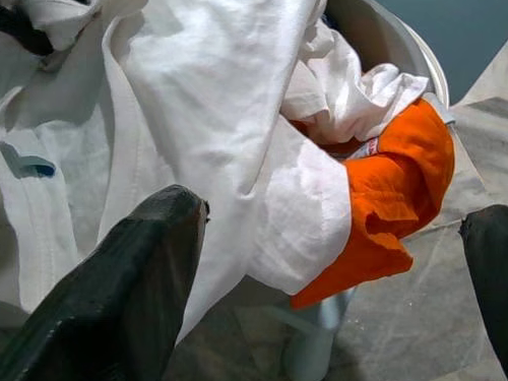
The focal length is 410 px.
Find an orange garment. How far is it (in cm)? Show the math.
Location: (402, 191)
Edges: (353, 285), (424, 99)
Apparent size = √((424 - 353)² + (285 - 99)²) = 199 px
Physical size ≈ 15.5 cm
Distance = focal length × physical size / apparent size = 410 × 15.5 / 199 = 31.9 cm
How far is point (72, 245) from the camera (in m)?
0.233
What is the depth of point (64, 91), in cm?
26.0
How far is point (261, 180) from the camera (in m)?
0.254
